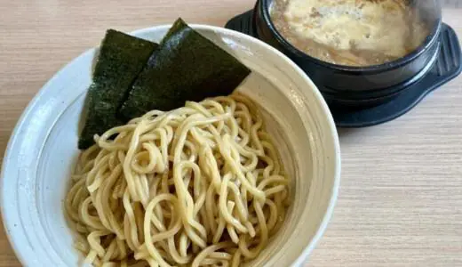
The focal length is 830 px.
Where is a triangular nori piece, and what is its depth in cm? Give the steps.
Position in the image: (183, 73)
Edge pixels: (122, 106), (230, 54)
Size in the image = √((230 - 122)² + (106 - 54)²) = 120 px
Real size ≈ 8.2 cm
Depth = focal length × real size / size in the image = 830 × 8.2 / 120 = 56.7 cm
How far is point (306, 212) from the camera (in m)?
0.496
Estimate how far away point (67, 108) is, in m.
0.544
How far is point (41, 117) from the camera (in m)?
0.529
